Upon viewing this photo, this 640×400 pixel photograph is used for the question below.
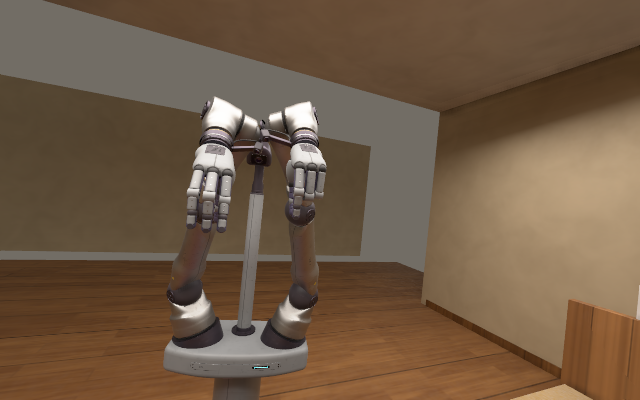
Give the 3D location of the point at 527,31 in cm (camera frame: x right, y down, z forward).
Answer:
(158.4, -128.6, 205.9)

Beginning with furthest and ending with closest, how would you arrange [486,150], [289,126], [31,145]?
1. [31,145]
2. [486,150]
3. [289,126]

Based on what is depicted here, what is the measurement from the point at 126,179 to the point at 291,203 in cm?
571.3

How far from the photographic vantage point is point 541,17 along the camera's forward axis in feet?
6.247

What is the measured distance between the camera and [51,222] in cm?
465.4

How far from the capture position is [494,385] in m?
2.166

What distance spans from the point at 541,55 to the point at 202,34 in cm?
304.3

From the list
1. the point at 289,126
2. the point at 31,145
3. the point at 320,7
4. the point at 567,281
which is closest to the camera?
the point at 289,126

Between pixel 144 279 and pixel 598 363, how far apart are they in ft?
14.854

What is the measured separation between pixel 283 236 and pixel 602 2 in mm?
5607

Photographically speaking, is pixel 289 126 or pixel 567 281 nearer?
pixel 289 126

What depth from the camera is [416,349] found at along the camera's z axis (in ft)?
8.541

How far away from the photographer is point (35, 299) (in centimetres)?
285.3

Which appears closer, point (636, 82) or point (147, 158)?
point (636, 82)

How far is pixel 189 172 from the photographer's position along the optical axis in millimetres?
5424

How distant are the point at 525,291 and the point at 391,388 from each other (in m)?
1.712

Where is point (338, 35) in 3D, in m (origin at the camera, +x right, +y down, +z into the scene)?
(0.161, -1.427, 2.341)

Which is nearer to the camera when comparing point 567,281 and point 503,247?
point 567,281

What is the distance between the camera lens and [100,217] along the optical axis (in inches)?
193.23

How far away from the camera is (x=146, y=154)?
16.856 ft

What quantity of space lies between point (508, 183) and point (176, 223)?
5514 millimetres

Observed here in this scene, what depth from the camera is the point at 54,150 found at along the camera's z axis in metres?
4.633

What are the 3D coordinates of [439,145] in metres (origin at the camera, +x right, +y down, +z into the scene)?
(1.712, -0.781, 3.865)
